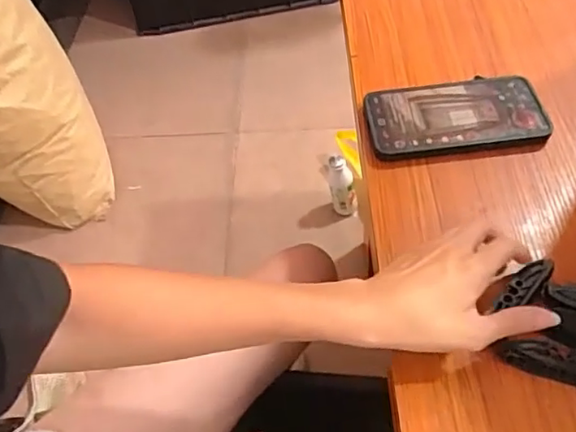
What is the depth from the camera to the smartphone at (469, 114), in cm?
52.5
